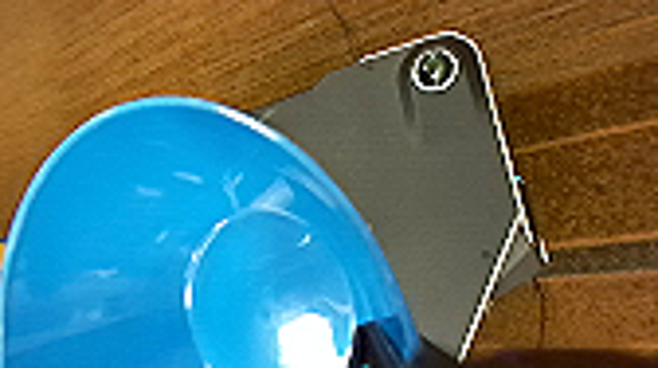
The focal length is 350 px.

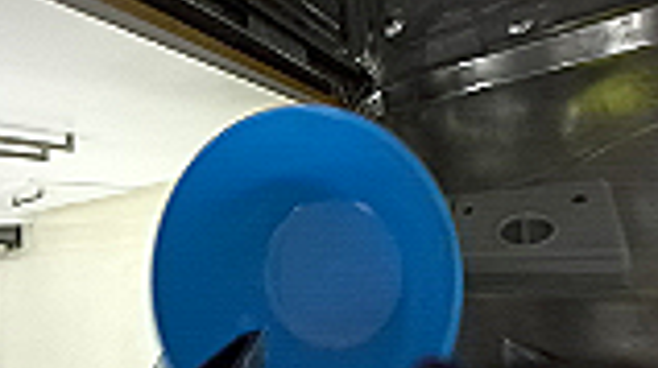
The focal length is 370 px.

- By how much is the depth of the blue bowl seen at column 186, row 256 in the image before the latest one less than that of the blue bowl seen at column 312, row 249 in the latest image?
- 3.1 cm
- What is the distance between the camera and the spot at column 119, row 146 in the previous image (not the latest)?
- 14.8 cm
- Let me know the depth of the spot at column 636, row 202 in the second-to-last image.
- 58.1 cm
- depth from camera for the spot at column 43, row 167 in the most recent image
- 101.2 cm
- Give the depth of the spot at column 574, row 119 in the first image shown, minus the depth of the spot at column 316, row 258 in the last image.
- 38.5 cm
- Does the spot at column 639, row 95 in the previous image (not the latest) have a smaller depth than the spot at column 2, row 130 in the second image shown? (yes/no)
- yes
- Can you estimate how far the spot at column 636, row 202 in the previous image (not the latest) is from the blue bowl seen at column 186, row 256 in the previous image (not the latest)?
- 70.2 cm
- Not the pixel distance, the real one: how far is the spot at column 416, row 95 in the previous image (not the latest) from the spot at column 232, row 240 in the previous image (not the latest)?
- 33.2 cm
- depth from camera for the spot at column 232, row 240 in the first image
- 18.7 cm
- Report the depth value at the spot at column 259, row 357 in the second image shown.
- 10.5 cm
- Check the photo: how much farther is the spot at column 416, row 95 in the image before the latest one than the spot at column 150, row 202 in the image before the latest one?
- 27.1 cm
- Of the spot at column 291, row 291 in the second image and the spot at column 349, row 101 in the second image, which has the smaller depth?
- the spot at column 291, row 291 in the second image
